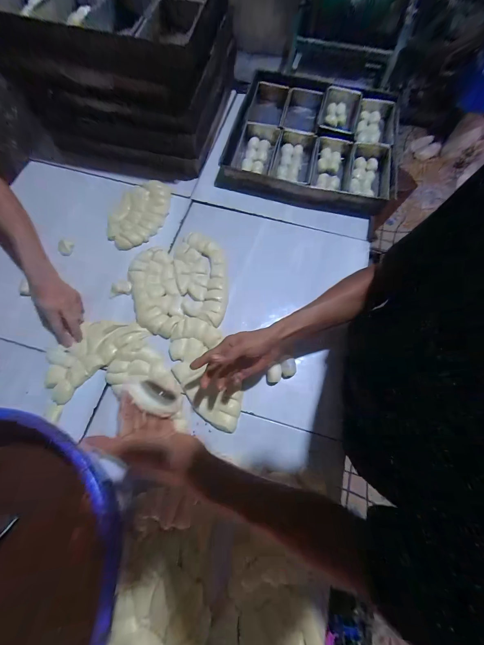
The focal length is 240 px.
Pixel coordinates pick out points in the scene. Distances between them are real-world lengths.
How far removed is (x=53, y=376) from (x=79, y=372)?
0.171ft

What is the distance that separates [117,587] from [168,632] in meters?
0.103

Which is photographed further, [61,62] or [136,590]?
[61,62]

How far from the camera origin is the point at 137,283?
0.569 m

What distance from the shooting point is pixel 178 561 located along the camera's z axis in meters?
0.404

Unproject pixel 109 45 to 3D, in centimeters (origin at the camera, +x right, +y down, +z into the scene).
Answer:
(-26.8, -56.2, 48.7)

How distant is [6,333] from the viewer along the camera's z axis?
0.537m

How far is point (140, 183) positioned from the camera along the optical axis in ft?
2.249

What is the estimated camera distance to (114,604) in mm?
374

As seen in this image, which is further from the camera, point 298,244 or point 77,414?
point 298,244

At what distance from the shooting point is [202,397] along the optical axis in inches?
18.78

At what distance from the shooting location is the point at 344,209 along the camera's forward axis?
0.660 meters

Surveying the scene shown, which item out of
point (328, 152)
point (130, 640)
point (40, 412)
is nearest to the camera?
point (130, 640)

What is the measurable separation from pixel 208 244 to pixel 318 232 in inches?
11.98

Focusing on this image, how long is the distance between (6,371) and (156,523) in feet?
1.450

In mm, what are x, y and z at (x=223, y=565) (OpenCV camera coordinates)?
(-32, 408, 403)

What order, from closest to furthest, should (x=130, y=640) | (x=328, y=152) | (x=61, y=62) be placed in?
(x=130, y=640) < (x=61, y=62) < (x=328, y=152)

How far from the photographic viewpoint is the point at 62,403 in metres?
0.486

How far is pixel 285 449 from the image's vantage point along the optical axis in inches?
18.35

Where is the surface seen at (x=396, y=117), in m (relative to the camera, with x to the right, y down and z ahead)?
(0.496, -0.656, 0.768)

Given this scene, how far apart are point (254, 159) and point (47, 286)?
0.646 meters

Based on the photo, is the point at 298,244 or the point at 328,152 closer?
the point at 298,244

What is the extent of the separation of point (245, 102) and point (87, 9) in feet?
1.425
